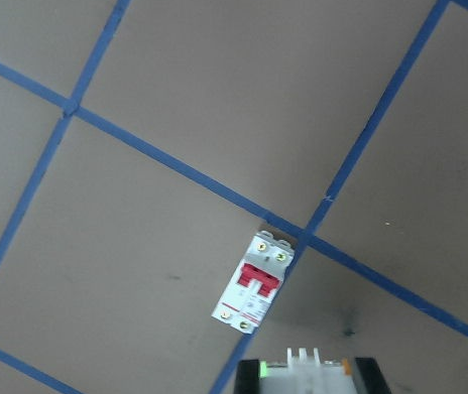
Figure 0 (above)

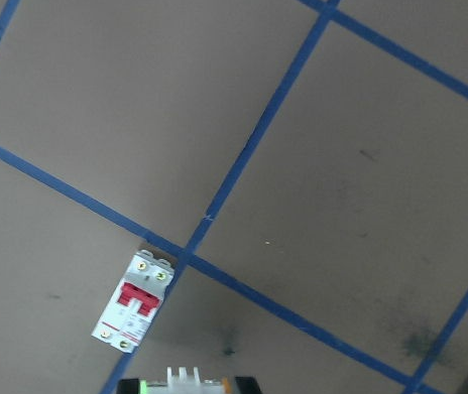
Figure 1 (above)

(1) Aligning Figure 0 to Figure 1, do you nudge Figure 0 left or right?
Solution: Left
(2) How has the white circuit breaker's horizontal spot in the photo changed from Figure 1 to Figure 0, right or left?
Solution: Right
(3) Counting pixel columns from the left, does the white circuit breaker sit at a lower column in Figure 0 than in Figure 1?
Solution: No
